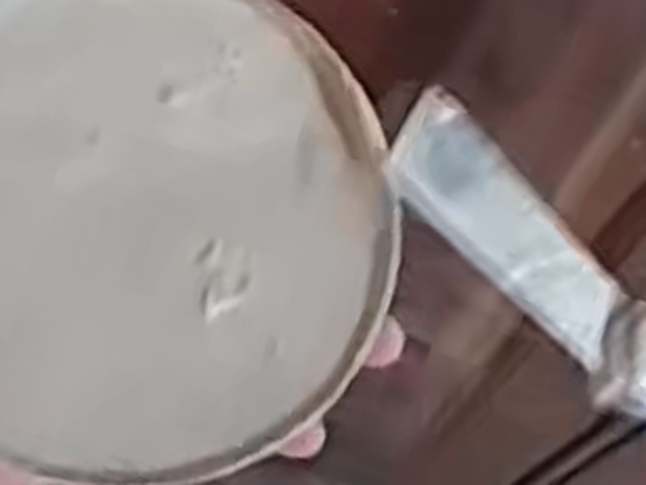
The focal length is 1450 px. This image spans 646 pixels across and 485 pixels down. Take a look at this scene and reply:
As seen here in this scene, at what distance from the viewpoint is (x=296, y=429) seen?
394 millimetres

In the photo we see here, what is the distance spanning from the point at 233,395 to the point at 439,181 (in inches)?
3.34

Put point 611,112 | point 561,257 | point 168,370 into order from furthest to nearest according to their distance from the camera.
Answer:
point 611,112
point 561,257
point 168,370

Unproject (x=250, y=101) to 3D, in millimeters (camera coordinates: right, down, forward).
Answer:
(-21, -41, 420)

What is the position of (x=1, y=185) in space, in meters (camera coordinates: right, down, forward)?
(-0.090, -0.016, 0.397)

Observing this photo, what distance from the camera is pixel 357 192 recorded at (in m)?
0.410

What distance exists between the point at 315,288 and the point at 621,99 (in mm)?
570

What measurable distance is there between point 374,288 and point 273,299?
0.091ft

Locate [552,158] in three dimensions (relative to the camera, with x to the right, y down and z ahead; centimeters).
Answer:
(14.9, -5.6, 98.9)

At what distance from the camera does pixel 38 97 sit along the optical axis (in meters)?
0.404

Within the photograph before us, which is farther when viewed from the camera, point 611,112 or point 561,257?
point 611,112

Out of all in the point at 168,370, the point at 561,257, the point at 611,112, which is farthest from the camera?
the point at 611,112

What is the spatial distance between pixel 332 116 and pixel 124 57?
6.1 centimetres

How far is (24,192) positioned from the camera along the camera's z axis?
1.307ft

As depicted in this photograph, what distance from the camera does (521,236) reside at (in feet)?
1.414

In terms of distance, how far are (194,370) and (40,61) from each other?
98 mm

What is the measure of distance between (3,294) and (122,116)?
0.061 meters

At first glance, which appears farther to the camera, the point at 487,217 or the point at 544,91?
the point at 544,91

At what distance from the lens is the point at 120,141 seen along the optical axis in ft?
1.342

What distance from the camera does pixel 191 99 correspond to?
1.363ft

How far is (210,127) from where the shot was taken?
0.417 m

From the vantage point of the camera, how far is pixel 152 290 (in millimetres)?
397

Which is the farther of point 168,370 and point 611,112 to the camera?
point 611,112
